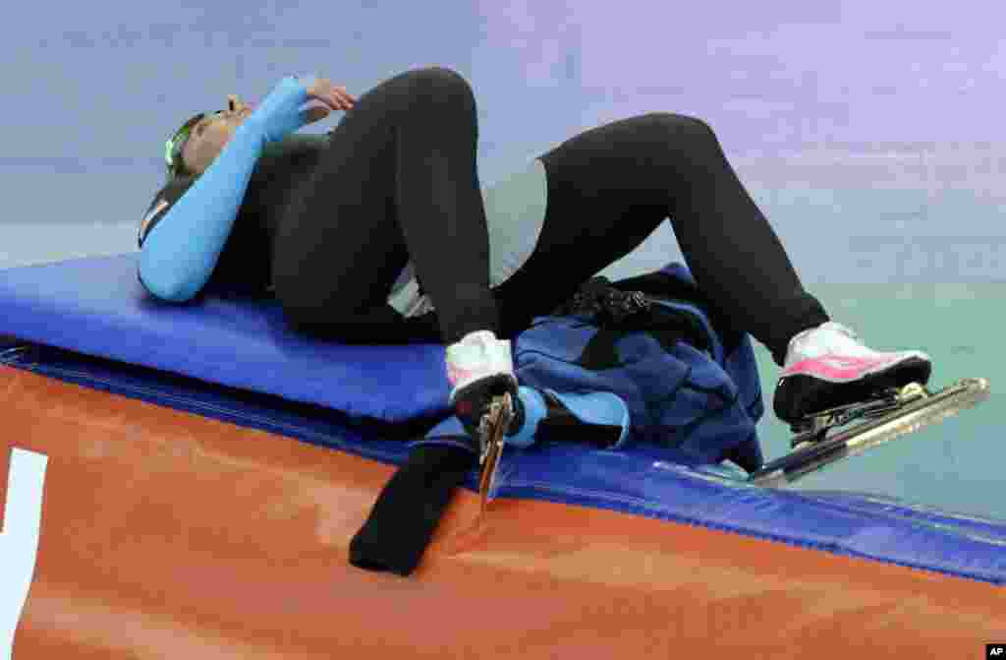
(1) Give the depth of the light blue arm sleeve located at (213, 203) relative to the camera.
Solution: 318.5 cm
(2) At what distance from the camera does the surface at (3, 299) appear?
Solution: 322.8 cm
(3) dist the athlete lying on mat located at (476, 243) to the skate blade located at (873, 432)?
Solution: 63.0 cm
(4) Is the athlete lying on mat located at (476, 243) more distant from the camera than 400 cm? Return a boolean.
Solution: False
